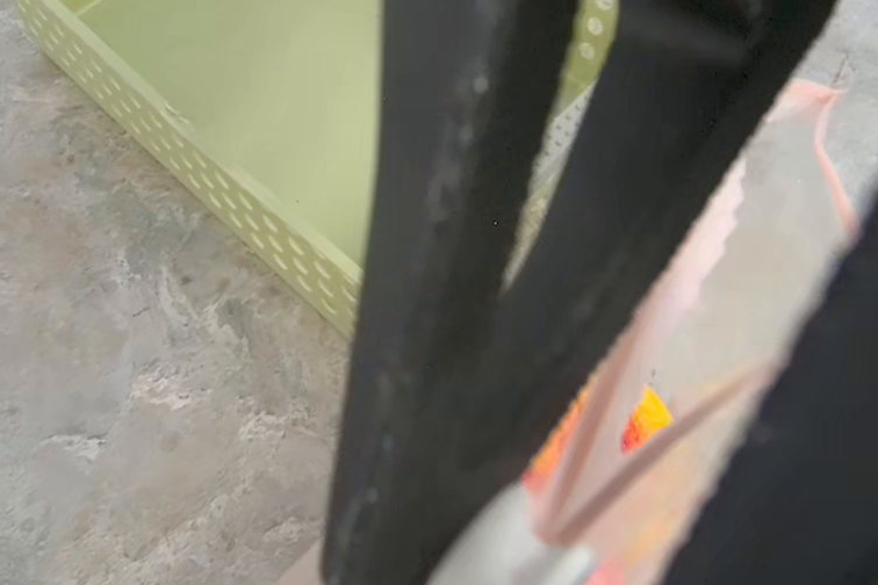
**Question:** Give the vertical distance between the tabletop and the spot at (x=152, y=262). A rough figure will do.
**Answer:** Its height is 0 centimeters.

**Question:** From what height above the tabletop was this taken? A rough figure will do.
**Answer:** The camera is at 32 centimeters.

